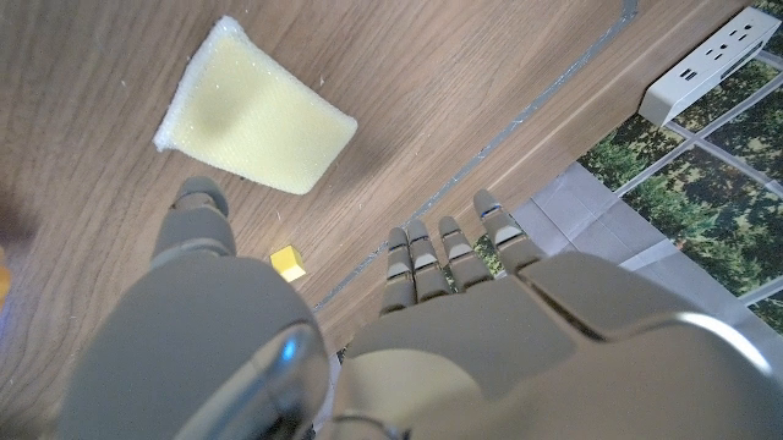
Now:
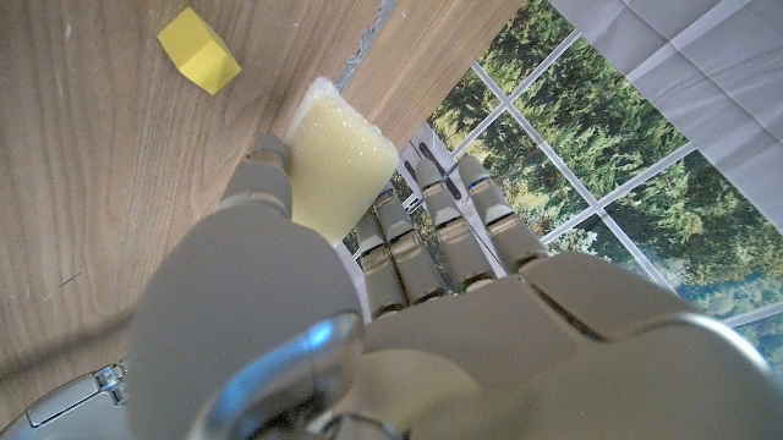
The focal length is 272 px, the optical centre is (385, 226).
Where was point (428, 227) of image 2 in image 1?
hidden
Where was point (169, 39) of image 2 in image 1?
[274, 260]
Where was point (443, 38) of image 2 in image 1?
[438, 241]
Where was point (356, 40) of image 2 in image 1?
[375, 247]
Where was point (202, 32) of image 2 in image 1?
[292, 259]
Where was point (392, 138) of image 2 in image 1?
hidden
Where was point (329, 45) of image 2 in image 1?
[358, 251]
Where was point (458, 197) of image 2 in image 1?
hidden
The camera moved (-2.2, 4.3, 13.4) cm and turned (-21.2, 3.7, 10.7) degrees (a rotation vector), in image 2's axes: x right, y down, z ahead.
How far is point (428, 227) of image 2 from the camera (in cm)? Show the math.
Same point in image 1: hidden, so can't triangulate
Depth ≈ 53.8 cm
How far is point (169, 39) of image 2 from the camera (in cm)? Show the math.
Same point in image 1: (274, 260)
Lens distortion: small, but non-square pixels can throw off triangulation
Depth ≈ 15.1 cm
